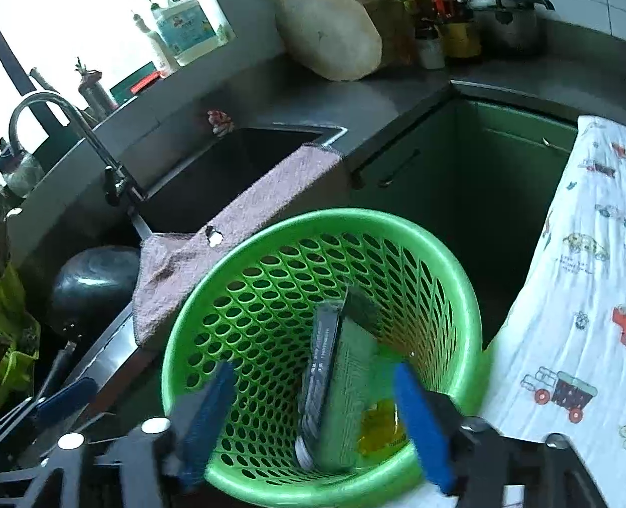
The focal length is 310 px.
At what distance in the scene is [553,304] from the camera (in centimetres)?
17.5

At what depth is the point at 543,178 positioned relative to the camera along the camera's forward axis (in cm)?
51.8

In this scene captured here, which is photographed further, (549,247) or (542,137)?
(542,137)

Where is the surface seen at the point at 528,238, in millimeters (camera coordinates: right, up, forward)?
(541, 55, 644)

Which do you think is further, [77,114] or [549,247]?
[77,114]

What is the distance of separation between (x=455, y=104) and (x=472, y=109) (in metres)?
0.038

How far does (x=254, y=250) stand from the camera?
0.323 metres

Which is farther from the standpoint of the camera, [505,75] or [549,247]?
[505,75]

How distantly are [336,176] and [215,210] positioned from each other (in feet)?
1.390

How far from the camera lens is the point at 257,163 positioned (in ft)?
2.510

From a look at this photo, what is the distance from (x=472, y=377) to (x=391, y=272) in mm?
162

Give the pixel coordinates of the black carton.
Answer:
(336,382)

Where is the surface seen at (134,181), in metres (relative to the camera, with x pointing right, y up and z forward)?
(-0.416, 0.180, 0.629)

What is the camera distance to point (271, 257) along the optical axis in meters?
0.334

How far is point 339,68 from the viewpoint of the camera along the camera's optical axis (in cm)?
69.7

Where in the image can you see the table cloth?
(615, 257)

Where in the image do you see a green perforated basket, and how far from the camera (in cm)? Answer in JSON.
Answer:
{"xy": [323, 227], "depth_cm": 31.5}

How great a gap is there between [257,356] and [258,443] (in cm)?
11.3

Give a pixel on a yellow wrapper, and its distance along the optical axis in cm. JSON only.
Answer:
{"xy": [379, 430], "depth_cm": 32.7}

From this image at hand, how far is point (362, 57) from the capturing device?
610mm

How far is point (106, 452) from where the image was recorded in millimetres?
59
